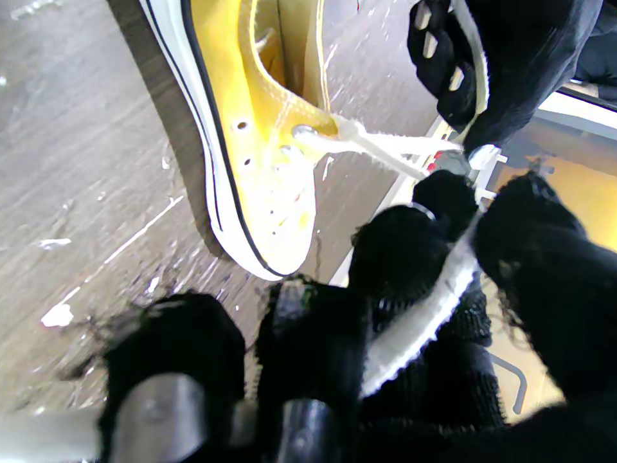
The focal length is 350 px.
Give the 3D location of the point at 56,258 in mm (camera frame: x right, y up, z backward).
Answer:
(-111, -12, -162)

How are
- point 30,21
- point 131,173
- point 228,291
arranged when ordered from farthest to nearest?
1. point 228,291
2. point 131,173
3. point 30,21

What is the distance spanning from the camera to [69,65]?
13.5cm

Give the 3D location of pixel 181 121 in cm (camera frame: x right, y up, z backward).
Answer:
(-6.7, 5.8, -19.3)

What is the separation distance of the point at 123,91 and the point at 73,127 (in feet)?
0.09

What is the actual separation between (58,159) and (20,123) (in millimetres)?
19

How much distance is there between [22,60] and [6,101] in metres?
0.01

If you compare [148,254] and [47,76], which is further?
[148,254]

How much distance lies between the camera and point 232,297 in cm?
33.8

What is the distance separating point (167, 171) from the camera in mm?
199

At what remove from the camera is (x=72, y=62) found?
0.14 metres

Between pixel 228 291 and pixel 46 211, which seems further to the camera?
pixel 228 291

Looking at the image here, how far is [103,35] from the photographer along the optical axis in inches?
5.54

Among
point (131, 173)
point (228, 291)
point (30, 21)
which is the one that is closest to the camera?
point (30, 21)

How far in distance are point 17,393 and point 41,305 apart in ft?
0.15

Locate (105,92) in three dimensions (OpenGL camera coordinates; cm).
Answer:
(-8.3, 5.7, -15.1)

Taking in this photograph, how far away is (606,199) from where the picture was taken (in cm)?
65.2

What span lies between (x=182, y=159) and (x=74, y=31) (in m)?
0.08

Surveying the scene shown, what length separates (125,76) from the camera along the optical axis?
15.6 cm

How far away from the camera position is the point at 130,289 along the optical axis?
0.697ft

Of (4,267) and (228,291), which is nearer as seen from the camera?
(4,267)

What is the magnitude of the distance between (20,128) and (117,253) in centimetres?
7.9

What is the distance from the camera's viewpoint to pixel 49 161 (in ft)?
0.47
